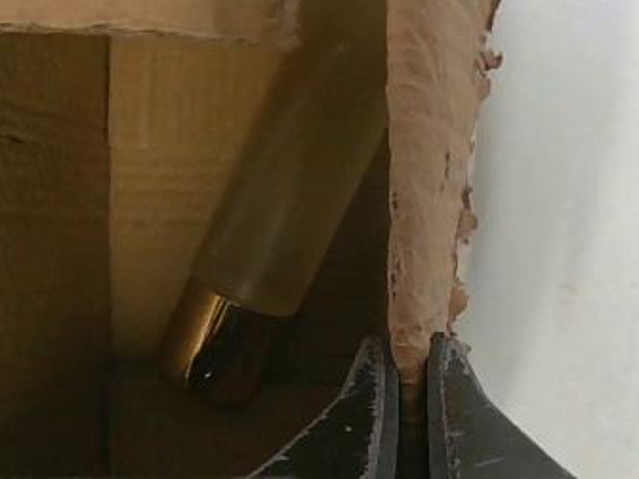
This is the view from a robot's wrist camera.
Can you tell how far the tan cylinder located at (290, 180) is from the camera?
roughly 25.7 cm
Can you tell how far the point at (308, 464) is from the camera?
roughly 8.7 cm
Can you tell how far the point at (504, 241) is from the camera?
roughly 27.9 cm
Can you tell how far the point at (483, 191) is from the camera?
roughly 28.0 cm
Can you tell how far the point at (483, 287) is from the camera?
roughly 28.2 cm
Can you tell how far the point at (630, 77) is from the camera?
roughly 26.0 cm
